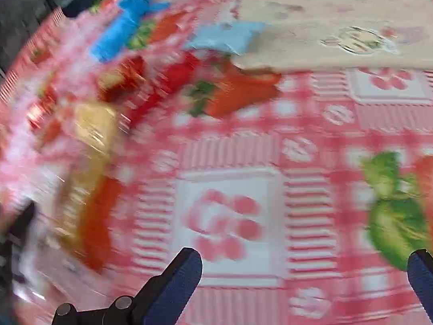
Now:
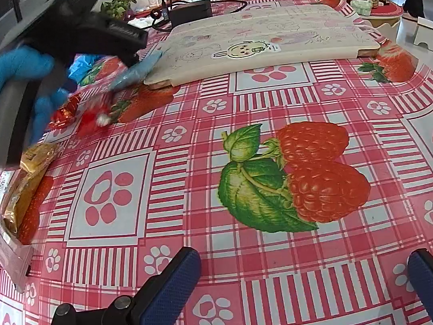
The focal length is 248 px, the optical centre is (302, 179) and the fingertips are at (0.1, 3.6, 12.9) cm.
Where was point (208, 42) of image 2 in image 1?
[304, 17]
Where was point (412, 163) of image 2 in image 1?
out of view
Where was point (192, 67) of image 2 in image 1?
[301, 55]
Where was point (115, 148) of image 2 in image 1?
[215, 156]
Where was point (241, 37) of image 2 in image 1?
[344, 20]
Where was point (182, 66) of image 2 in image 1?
[286, 50]
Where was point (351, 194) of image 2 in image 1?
out of view
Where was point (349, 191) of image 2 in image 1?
out of view
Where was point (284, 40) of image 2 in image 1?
[397, 36]
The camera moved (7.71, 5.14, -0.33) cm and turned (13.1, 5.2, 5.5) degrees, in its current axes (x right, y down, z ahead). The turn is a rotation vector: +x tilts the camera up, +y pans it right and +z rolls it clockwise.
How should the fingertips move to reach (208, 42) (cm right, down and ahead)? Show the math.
Same point in image 1: (304, 17)
Lens distortion: too large to triangulate
Estimated depth ≈ 23.8 cm
Right of the camera ≈ -10.8 cm
Down from the camera ≈ -15.6 cm
From the fingertips = (right, down, depth) - fingertips = (-10.8, -15.6, 23.8) - (0.1, 3.6, 12.9) = (-10.9, -19.2, 10.9) cm
Between the fingers? no
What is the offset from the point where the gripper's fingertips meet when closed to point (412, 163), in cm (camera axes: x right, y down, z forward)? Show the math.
Same point in image 1: out of view, so can't triangulate
Estimated depth ≈ 14.7 cm
Right of the camera ≈ 7.0 cm
Down from the camera ≈ -1.0 cm
From the fingertips = (right, down, depth) - fingertips = (7.0, -1.0, 14.7) - (0.1, 3.6, 12.9) = (6.9, -4.6, 1.8) cm
Between the fingers? no
